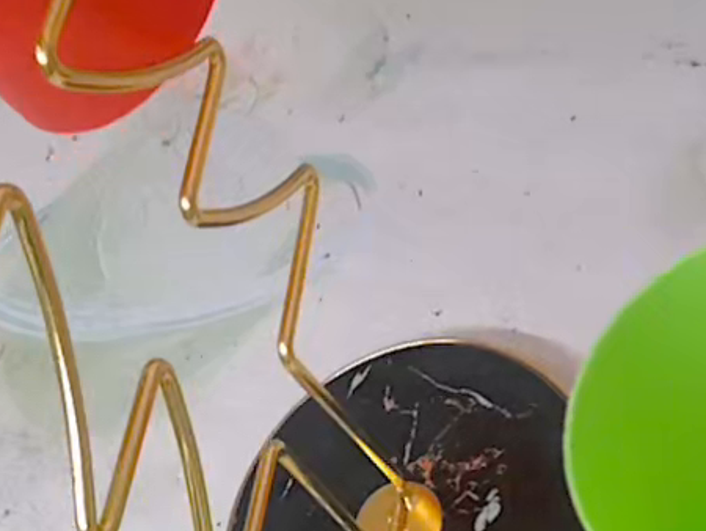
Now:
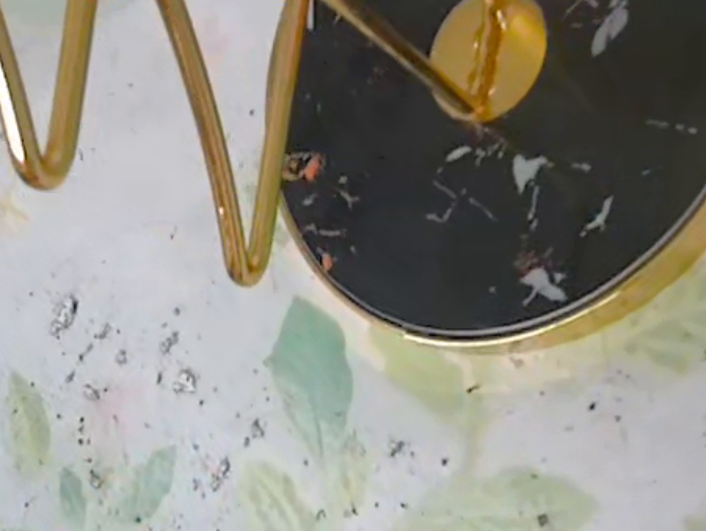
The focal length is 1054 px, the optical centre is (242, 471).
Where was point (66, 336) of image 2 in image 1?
out of view
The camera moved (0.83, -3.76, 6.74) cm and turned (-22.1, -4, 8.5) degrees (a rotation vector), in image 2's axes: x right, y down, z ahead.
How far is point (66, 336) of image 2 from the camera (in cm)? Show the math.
In image 1: out of view, so can't triangulate
Estimated depth ≈ 42.8 cm
